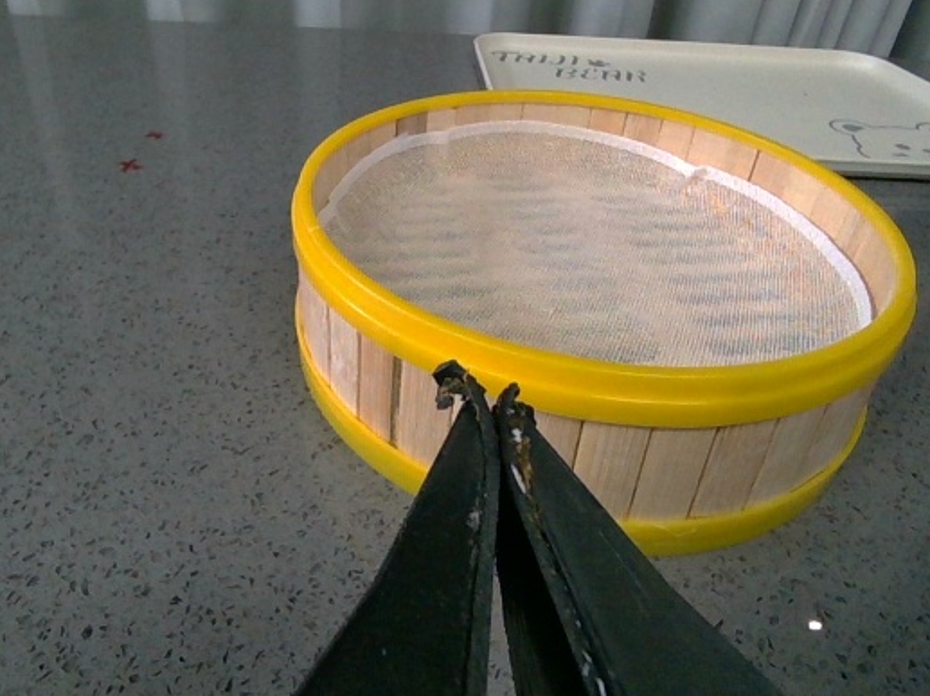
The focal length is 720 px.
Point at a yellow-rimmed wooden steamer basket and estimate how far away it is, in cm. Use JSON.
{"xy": [698, 457], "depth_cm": 18.9}
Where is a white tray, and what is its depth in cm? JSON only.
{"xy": [855, 112], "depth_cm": 57.3}
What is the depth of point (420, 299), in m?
0.266
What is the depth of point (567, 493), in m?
0.078
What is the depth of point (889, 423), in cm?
26.1
